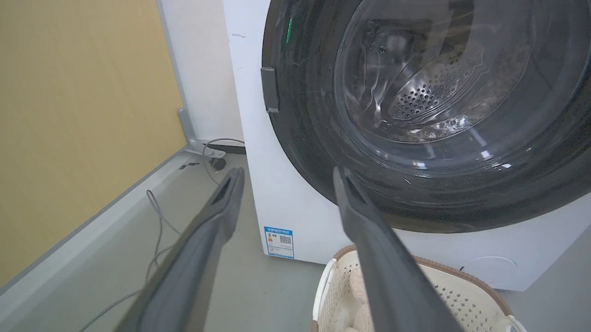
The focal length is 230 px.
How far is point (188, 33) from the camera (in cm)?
85.7
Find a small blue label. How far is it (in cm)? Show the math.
Location: (278, 236)
Endpoints: (266, 243), (293, 242)
Size in the image = sqrt((293 - 266)^2 + (243 - 242)^2) = 27 px
Actual size ≈ 6.9 cm
Distance = focal length * actual size / size in the image = 230 * 6.9 / 27 = 58.8 cm
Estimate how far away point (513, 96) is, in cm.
31.6
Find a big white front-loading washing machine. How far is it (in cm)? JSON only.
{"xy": [425, 92], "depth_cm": 34.7}
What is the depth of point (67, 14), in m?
0.538
